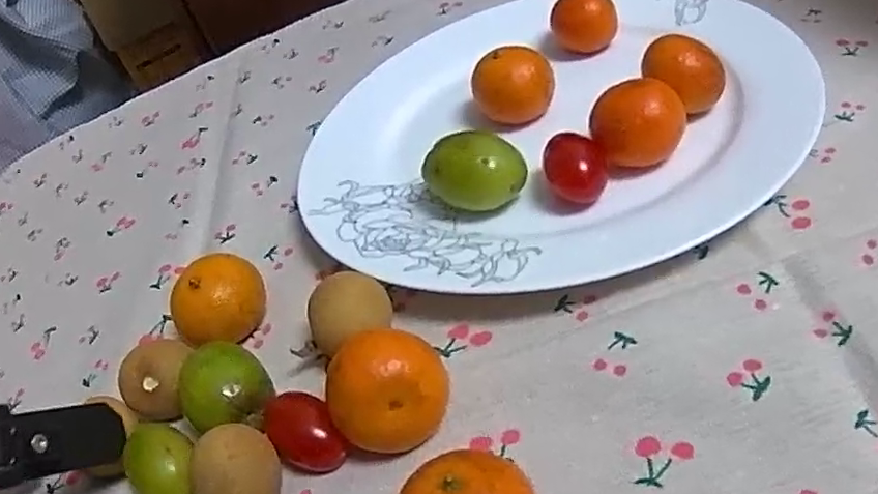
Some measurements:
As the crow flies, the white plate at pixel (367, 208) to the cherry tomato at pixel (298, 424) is 3.8 in.
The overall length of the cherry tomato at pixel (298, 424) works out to 1.0 in.
